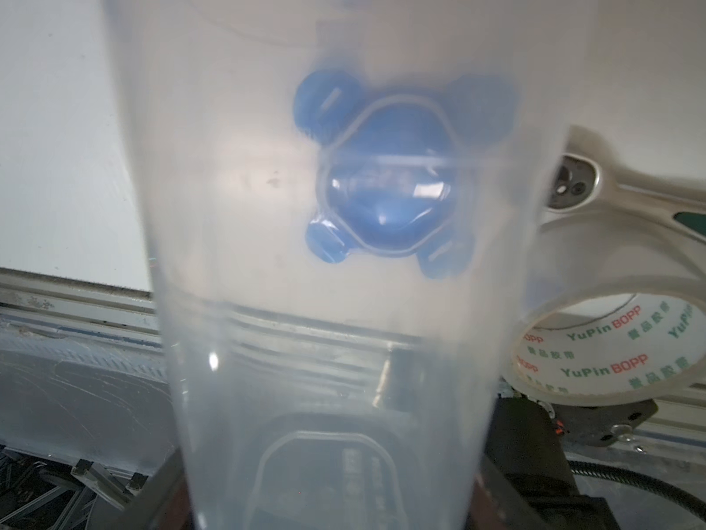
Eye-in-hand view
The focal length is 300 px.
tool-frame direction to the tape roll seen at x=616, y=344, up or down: down
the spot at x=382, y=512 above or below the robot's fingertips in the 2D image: below
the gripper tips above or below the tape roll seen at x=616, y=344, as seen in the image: below
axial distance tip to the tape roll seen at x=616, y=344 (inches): 2.8
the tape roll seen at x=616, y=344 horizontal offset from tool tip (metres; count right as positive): 0.168
